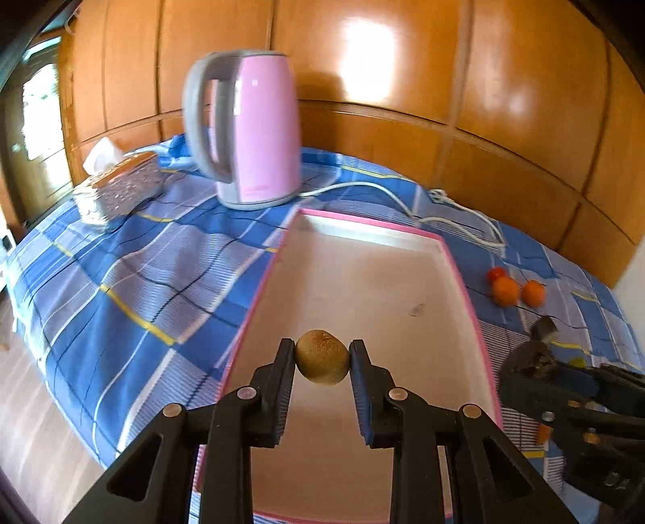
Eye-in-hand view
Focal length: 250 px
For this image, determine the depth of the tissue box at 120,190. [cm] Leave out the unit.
29.6
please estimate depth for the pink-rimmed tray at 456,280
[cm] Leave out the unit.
22.8
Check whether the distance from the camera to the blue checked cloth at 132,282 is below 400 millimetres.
Yep.
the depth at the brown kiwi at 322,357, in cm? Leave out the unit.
10.6
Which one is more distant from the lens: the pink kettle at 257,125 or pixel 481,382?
pink kettle at 257,125
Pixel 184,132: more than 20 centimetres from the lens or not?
Yep.
